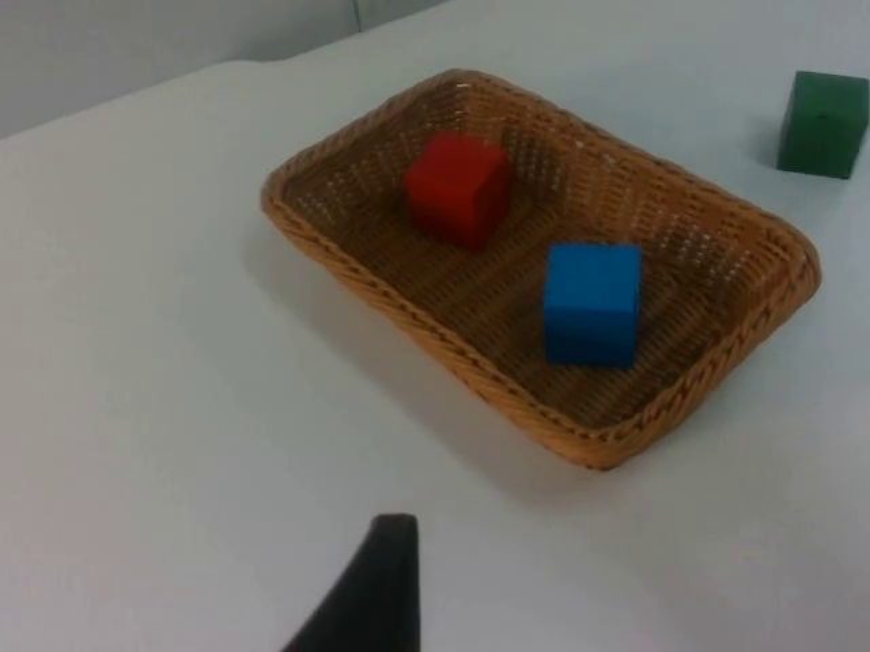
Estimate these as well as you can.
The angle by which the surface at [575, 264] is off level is 1 degree.
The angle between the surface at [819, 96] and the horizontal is 1 degree.
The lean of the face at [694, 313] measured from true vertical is 89 degrees.
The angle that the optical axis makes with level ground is 49 degrees.
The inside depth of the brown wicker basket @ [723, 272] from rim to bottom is 5.5 cm.
